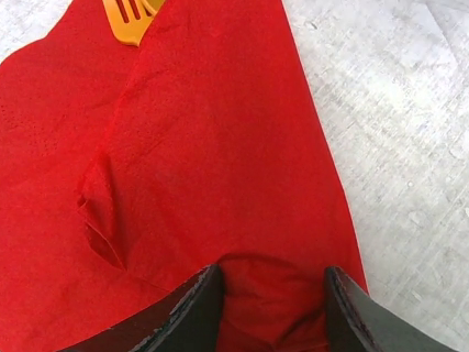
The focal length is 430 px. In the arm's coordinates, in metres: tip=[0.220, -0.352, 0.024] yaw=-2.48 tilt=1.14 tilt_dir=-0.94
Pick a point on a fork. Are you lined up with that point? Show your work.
Fork: pixel (129, 28)
Spot straight below the gripper: (274, 274)
Error right in the picture ≈ -0.060 m
Error up in the picture ≈ 0.096 m
Picture right, in the arm's axes = (cos(yaw), sin(yaw)) = (cos(-2.48), sin(-2.48)) = (-0.789, -0.614)
Picture up, in the arm's axes = (-sin(yaw), cos(yaw)) = (0.614, -0.789)
Move = error right * picture right + error up * picture up = -0.060 * (-0.789, -0.614) + 0.096 * (0.614, -0.789) = (0.106, -0.039) m
Target = tip + move = (0.220, -0.352) + (0.106, -0.039) = (0.326, -0.391) m
Distance to move = sqrt(0.106^2 + (-0.039)^2) = 0.113 m
Lined up (within 0.02 m)? 0.113 >= 0.02, so no
